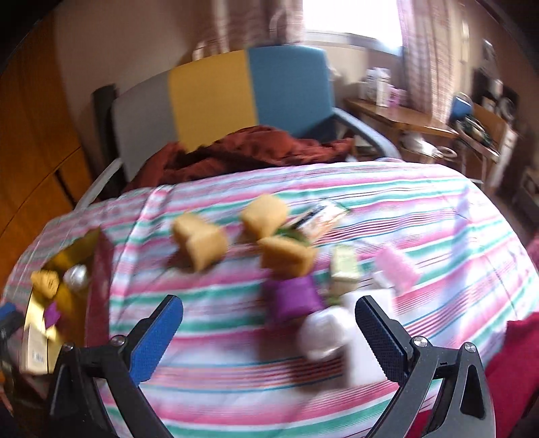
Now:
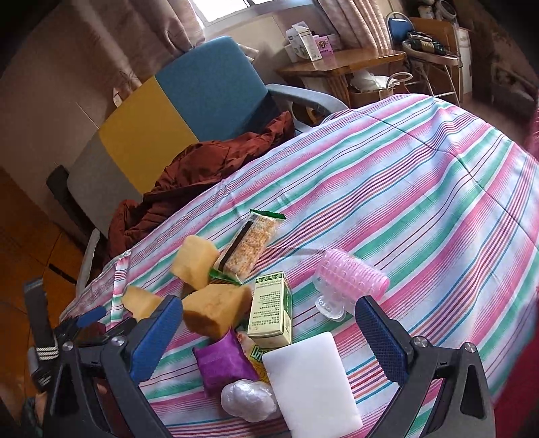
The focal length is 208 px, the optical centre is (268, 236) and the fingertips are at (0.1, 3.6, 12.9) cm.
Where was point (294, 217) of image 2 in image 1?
[354, 217]
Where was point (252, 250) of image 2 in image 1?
[322, 226]
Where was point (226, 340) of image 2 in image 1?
[304, 280]
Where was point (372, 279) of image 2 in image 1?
[410, 273]
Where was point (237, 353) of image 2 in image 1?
[314, 292]
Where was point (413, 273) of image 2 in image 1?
[431, 281]
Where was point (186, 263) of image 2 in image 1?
[264, 214]
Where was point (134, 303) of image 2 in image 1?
[192, 227]
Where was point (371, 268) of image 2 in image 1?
[411, 266]
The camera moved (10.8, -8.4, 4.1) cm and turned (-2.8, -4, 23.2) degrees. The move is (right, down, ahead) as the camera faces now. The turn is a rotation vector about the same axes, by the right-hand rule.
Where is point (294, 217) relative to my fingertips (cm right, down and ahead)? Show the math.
Same point in image 1: (354, 217)
Lens distortion: too large to triangulate
Depth by eye ≈ 28.0 cm
Right of the camera = (x - centre x) × depth / focal length = (294 - 268) × 28.0 / 208 = 3.5 cm
Down from the camera = (y - centre y) × depth / focal length = (217 - 236) × 28.0 / 208 = -2.6 cm
From the fingertips = (right, down, depth) - fingertips = (3.5, -2.6, 28.0) - (0.1, 3.6, 12.9) = (3.4, -6.2, 15.1) cm
Would closing now pinch that exact spot? no
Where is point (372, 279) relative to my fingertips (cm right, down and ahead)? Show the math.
Same point in image 1: (410, 273)
Lens distortion: too large to triangulate
Depth by eye ≈ 15.9 cm
Right of the camera ≈ 8.8 cm
Down from the camera ≈ 3.7 cm
From the fingertips = (right, down, depth) - fingertips = (8.8, 3.7, 15.9) - (0.1, 3.6, 12.9) = (8.7, 0.1, 3.0) cm
Would closing now pinch that exact spot? no
